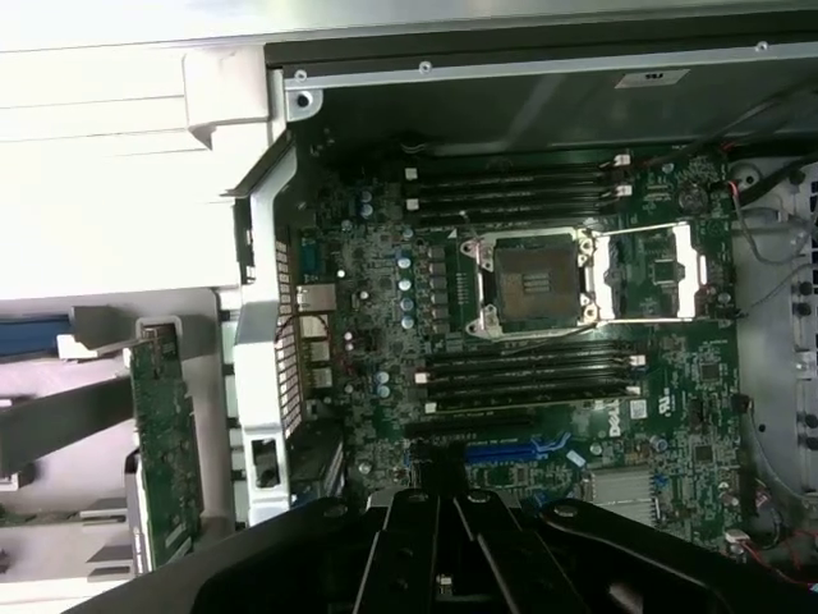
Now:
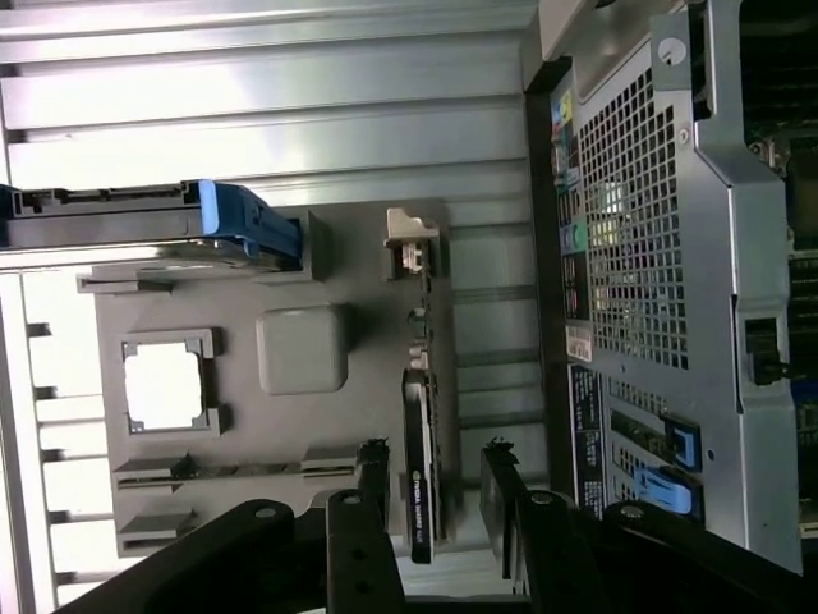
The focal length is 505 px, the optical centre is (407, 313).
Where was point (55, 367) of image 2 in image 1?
out of view
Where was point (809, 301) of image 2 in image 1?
[516, 376]
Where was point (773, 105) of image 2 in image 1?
[481, 210]
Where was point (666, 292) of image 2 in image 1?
hidden
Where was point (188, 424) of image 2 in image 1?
out of view
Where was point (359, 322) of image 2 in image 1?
hidden
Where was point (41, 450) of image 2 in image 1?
out of view
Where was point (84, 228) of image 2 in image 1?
out of view
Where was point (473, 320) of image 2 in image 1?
hidden
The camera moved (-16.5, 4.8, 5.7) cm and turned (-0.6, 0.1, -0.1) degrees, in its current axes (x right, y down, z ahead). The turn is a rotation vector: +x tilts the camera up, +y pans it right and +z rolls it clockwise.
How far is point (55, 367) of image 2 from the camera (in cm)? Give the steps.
Match in image 1: out of view, so can't triangulate
Depth ~ 31.5 cm
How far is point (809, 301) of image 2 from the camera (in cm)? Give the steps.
Match in image 1: (516, 376)
Lens distortion: small
Without the rotation = (516, 376) rotated by (0.6, -0.1, 0.1) degrees = (515, 371)
Disparity in x = 515 - 809 = -294 px
Pixels from centre = 515 - 407 = 108 px
Depth = (focal length * move right - pixels from centre * move ahead) / disparity = (505 * (-16.5) - 108 * 5.7) / (-294) = (-8332.5 - 615.6) / (-294) = -8948.1 / (-294) = 30.4 cm
